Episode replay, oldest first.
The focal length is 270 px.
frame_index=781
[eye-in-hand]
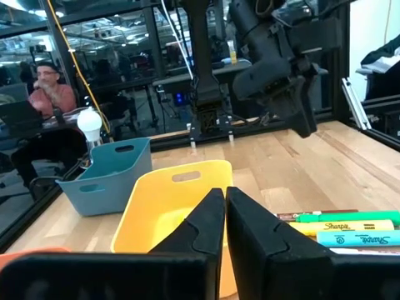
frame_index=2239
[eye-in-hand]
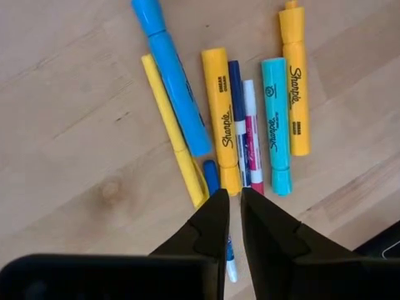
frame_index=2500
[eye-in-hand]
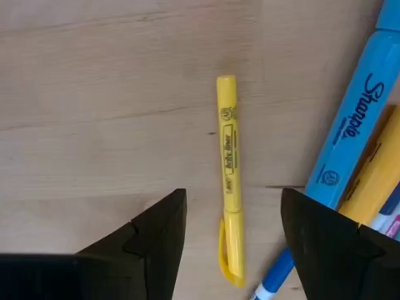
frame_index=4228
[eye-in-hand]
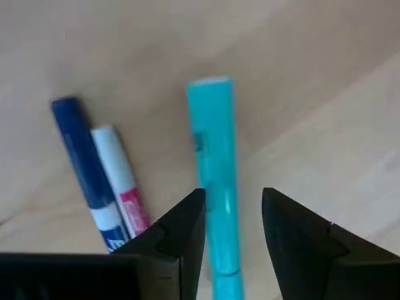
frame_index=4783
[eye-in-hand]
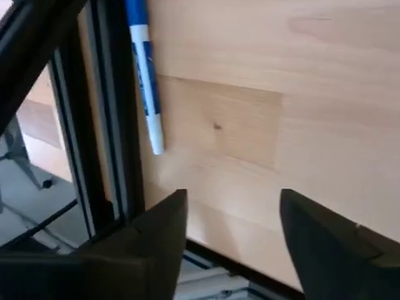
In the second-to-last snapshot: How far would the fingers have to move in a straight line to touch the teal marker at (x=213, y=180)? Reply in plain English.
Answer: From the end effector fingertips to the teal marker at (x=213, y=180) it is 0.013 m.
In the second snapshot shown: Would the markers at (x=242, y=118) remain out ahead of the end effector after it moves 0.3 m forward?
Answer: No.
